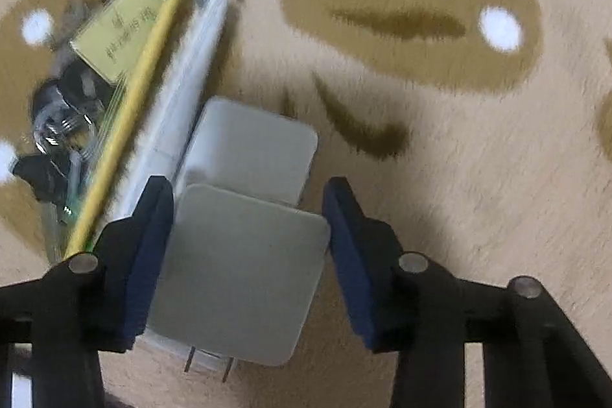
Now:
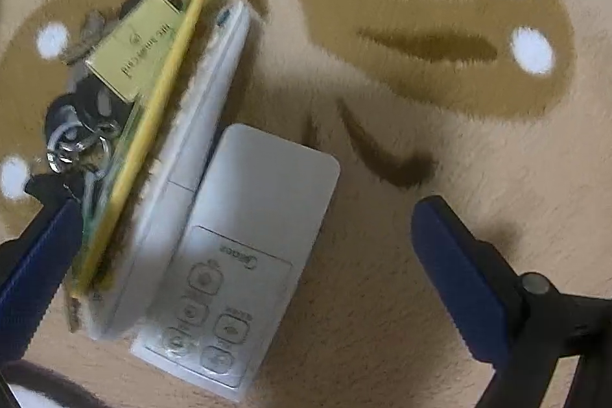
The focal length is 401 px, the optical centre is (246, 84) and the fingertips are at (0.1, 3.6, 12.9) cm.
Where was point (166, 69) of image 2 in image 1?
[150, 44]
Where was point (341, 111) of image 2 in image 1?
[316, 86]
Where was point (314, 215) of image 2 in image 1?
[294, 183]
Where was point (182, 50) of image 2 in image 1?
[165, 26]
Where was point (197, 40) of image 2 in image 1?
[178, 22]
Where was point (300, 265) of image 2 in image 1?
[282, 231]
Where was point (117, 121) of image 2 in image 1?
[101, 101]
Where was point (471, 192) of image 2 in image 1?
[446, 160]
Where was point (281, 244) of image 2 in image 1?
[262, 211]
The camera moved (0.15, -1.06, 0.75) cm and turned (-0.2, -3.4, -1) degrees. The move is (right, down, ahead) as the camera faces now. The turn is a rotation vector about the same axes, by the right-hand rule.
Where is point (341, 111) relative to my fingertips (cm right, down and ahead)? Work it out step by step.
In image 1: (316, 86)
Lens distortion: small
With the camera's turn undone = (316, 86) rotated by (0.2, 3.4, 1) degrees = (341, 86)
Shift in y = 86 - 111 = -25 px
Pixels from centre = 86 - 84 = 2 px
Depth = (focal length × move down - pixels from centre × move ahead) / shift = (401 × (-1.06) - 2 × 0.75) / (-25) = (-425.06 - 1.5) / (-25) = -426.56 / (-25) = 17.1 cm
Right of the camera = (x - centre x) × depth / focal length = (341 - 246) × 17.1 / 401 = 4.1 cm
Down from the camera = (y - centre y) × depth / focal length = (111 - 84) × 17.1 / 401 = 1.2 cm
From the fingertips = (right, down, depth) - fingertips = (4.1, 1.2, 17.1) - (0.1, 3.6, 12.9) = (4.0, -2.4, 4.2) cm
Between the fingers? no
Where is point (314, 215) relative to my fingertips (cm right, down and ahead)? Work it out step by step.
In image 1: (294, 183)
Lens distortion: too large to triangulate
Depth ≈ 14.1 cm
Right of the camera ≈ 2.5 cm
Down from the camera ≈ 4.8 cm
From the fingertips = (right, down, depth) - fingertips = (2.5, 4.8, 14.1) - (0.1, 3.6, 12.9) = (2.4, 1.2, 1.2) cm
Between the fingers? maybe
